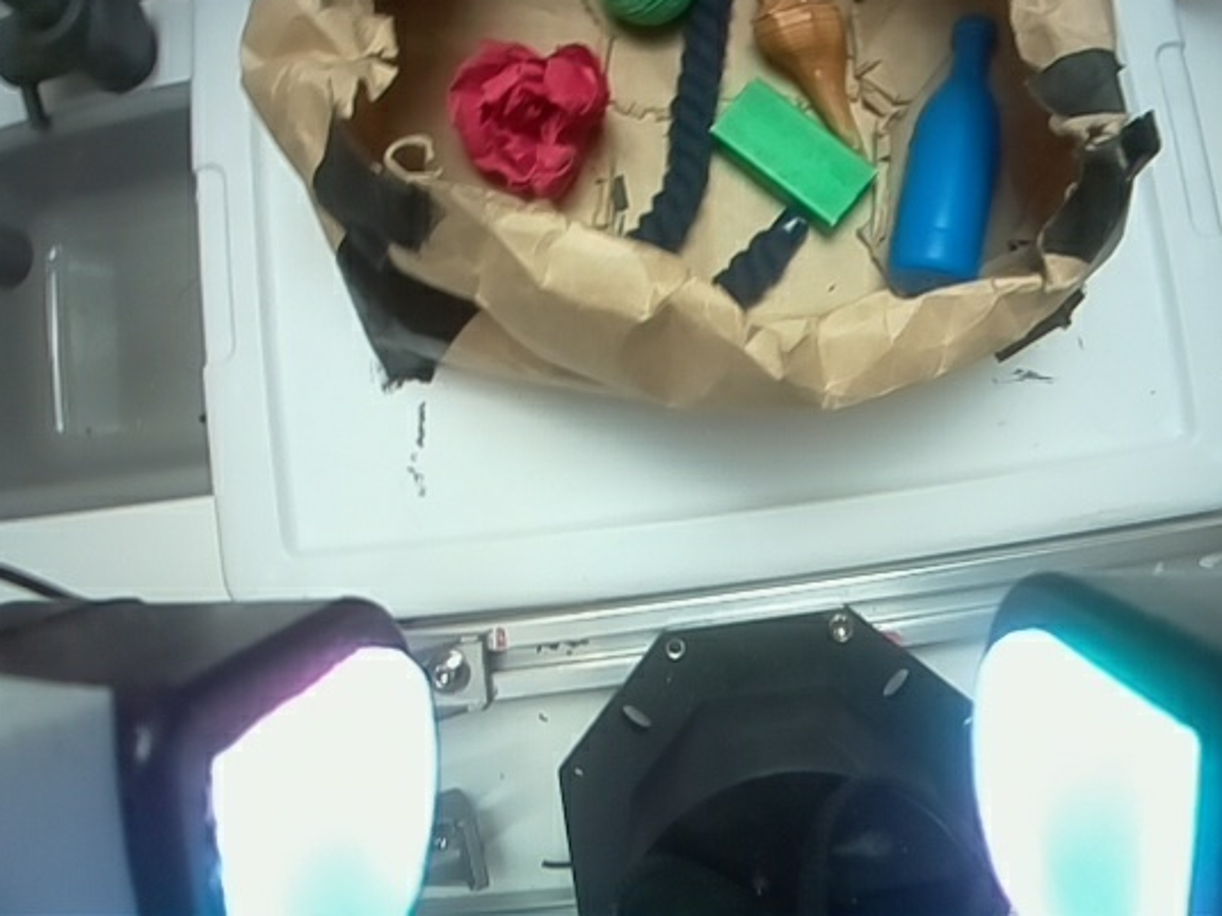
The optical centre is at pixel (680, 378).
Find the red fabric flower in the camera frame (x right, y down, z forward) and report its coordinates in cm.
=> (-5.6, -9.7, 27.0)
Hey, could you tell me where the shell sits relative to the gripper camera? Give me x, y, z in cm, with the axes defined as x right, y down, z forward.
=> (4.7, -13.1, 28.3)
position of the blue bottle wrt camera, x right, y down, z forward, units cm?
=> (9.8, -7.5, 27.5)
